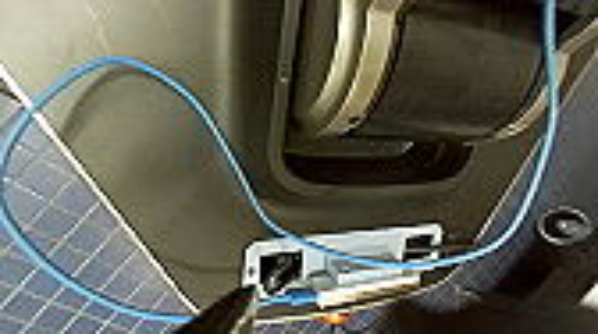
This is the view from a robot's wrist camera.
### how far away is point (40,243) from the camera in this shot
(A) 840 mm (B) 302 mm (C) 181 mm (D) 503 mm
(D) 503 mm

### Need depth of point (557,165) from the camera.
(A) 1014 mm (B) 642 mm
(A) 1014 mm

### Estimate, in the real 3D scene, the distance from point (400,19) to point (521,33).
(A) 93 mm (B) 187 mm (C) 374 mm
(A) 93 mm

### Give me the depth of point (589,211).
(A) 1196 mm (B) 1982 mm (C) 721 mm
(A) 1196 mm

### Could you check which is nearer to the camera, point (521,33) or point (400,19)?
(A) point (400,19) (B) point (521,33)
(A) point (400,19)

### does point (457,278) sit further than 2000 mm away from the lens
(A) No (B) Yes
(A) No

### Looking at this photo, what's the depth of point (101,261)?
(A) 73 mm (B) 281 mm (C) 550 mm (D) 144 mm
(C) 550 mm

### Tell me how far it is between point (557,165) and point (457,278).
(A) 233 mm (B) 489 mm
(B) 489 mm

